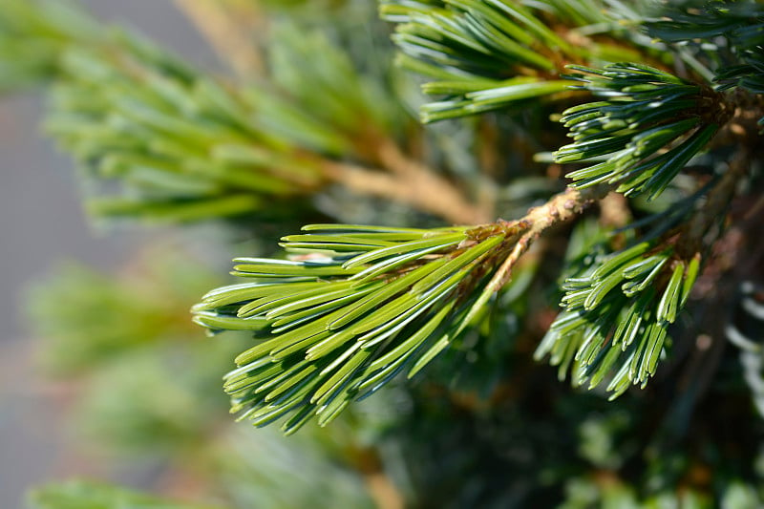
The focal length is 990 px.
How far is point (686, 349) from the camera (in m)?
0.196
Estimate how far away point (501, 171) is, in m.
0.215
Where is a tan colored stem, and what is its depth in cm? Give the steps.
Pixel: (408, 187)
Opposite edges: (324, 162), (486, 212)
Size in the image = √((486 - 324)² + (212 - 162)²) = 170 px
Actual size ≈ 4.0 cm
Distance = focal length · actual size / size in the image = 990 · 4.0 / 170 = 23.3 cm
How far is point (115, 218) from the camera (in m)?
0.228
